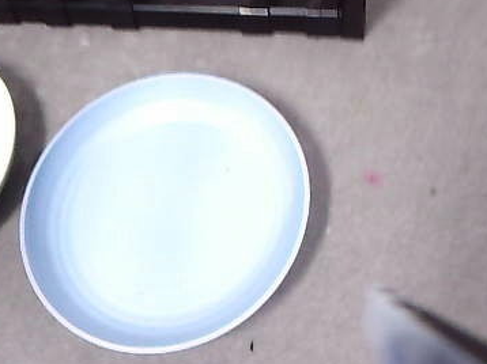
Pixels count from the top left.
1. Is the plate near 166,205 left or right of the robot hand? Use a full sentence.
To line up with the plate near 166,205, the gripper must shift left.
2. Compute the distance along the gripper's forward axis from the finger tips to the plate near 166,205. (in cm) A rough figure will do. Use a full sentence.
Only counting the approach direction, the plate near 166,205 is forward of the fingertip plane by 28 centimetres.
